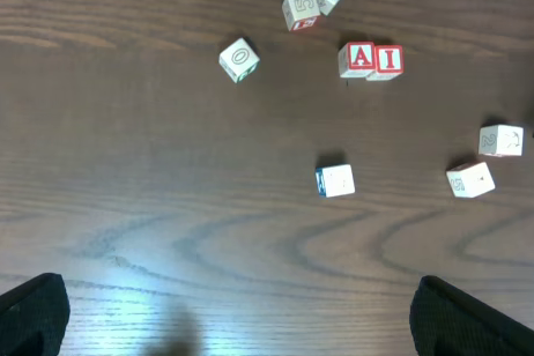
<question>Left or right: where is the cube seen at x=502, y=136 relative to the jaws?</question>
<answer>right</answer>
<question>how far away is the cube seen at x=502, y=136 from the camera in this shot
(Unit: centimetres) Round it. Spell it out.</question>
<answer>forty centimetres</answer>
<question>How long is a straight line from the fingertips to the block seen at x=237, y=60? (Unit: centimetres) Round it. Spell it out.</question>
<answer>thirty-two centimetres</answer>
